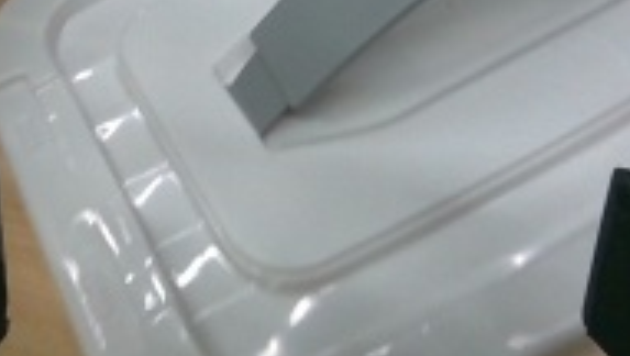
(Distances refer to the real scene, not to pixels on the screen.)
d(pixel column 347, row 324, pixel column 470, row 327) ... 25 millimeters
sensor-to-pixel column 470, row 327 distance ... 157 millimeters
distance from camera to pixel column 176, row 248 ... 171 millimeters
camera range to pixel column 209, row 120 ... 191 millimeters
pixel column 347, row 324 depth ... 159 millimeters
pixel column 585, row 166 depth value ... 176 millimeters
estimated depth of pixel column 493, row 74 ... 192 millimeters
